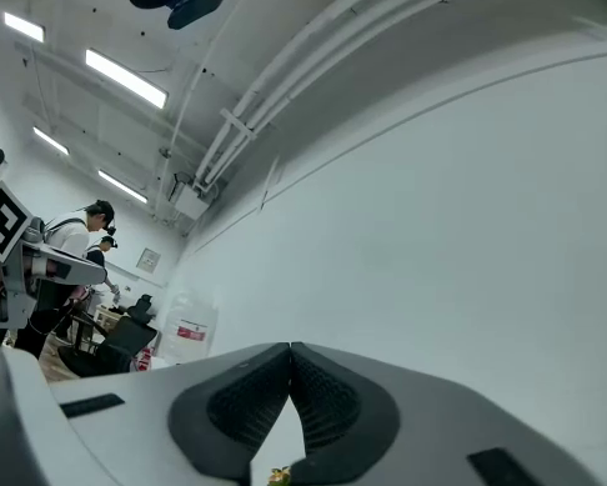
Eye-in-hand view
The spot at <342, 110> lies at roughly 1.36 m from the camera.
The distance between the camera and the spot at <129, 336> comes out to 1.34 m.
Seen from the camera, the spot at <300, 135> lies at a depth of 1.76 m.
